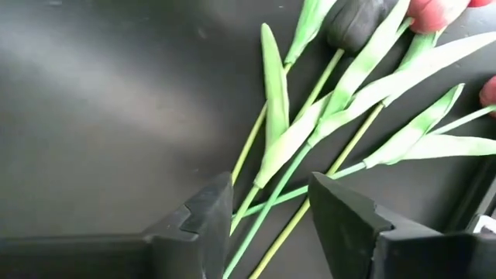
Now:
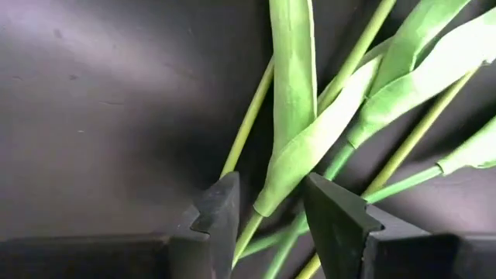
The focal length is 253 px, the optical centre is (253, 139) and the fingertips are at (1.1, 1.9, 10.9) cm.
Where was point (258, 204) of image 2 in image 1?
[256, 181]
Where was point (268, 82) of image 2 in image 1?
[263, 115]
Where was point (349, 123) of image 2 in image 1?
[310, 134]
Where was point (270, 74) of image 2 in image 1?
[264, 111]
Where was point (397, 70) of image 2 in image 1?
[337, 106]
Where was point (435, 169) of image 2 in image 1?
[361, 164]
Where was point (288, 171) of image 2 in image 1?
[273, 160]
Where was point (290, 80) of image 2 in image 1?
[274, 110]
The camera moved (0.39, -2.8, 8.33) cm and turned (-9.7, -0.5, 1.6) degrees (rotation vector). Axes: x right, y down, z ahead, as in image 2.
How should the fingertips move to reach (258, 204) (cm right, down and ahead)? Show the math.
Same point in image 1: (256, 181)
Lens distortion: small
With the camera's turn undone = (256, 181) rotated by (9.7, 0.5, -1.6) degrees = (259, 138)
Disparity in y = 138 - 204 = -66 px
Pixels from centre = 138 - 139 = -1 px
Depth = (focal length * move down - pixels from centre * move ahead) / disparity = (253 * (-2.8) - (-1) * 8.33) / (-66) = (-708.4 - (-8.33)) / (-66) = -700.07 / (-66) = 10.6 cm
Right of the camera = (x - centre x) * depth / focal length = (258 - 253) * 10.6 / 253 = 0.2 cm
Down from the camera = (y - centre y) * depth / focal length = (204 - 139) * 10.6 / 253 = 2.7 cm
From the fingertips = (right, down, depth) - fingertips = (0.2, 2.7, 10.6) - (1.1, 1.9, 10.9) = (-0.9, 0.8, -0.3) cm
Would closing now pinch that exact spot? yes
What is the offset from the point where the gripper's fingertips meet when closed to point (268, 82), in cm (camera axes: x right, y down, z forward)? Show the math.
Same point in image 1: (263, 115)
Lens distortion: small
With the camera's turn undone = (263, 115) rotated by (9.7, 0.5, -1.6) degrees = (264, 70)
Disparity in y = 70 - 82 = -12 px
Pixels from centre = 70 - 139 = -69 px
Depth = (focal length * move down - pixels from centre * move ahead) / disparity = (253 * (-2.8) - (-69) * 8.33) / (-12) = (-708.4 - (-574.77)) / (-12) = -133.63 / (-12) = 11.1 cm
Right of the camera = (x - centre x) * depth / focal length = (268 - 253) * 11.1 / 253 = 0.7 cm
Down from the camera = (y - centre y) * depth / focal length = (82 - 139) * 11.1 / 253 = -2.5 cm
From the fingertips = (right, down, depth) - fingertips = (0.7, -2.5, 11.1) - (1.1, 1.9, 10.9) = (-0.4, -4.4, 0.2) cm
Would closing now pinch that exact spot? no
